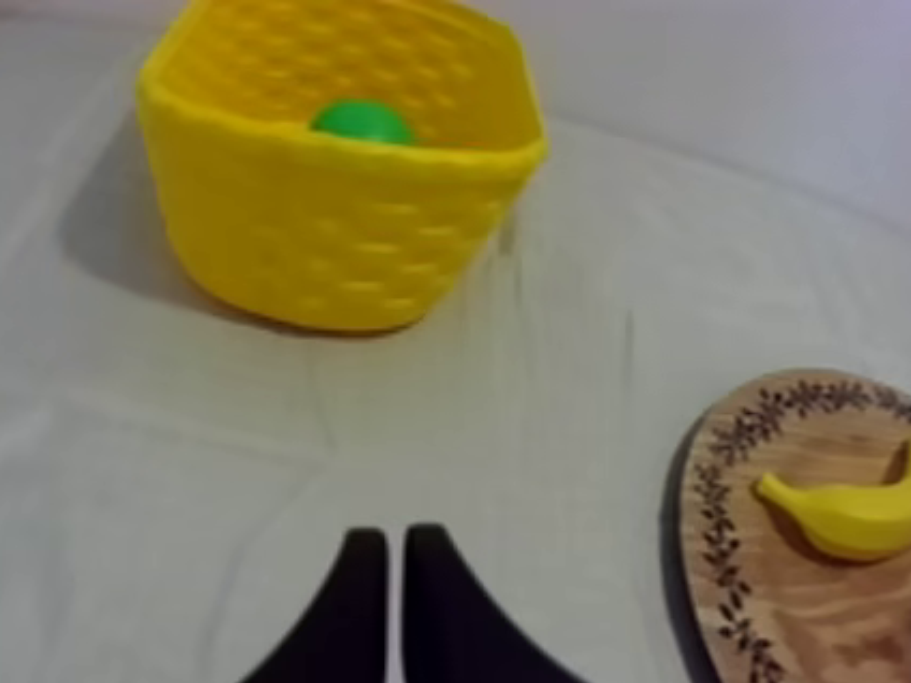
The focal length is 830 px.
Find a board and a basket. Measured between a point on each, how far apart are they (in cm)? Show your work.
Board: at (725, 561), depth ≈ 35.7 cm
Basket: at (327, 213), depth ≈ 35.4 cm
Gap in the image plane ≈ 23.9 cm
Depth gap = 35.7 - 35.4 = 0.3 cm
Straight-line distance = √(gap in the image plane² + depth gap²) = √(23.9² + 0.3²) = 23.9 cm
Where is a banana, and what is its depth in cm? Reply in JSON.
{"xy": [866, 505], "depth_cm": 36.4}
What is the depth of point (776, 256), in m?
0.597
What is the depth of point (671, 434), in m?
0.427
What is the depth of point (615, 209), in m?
0.597
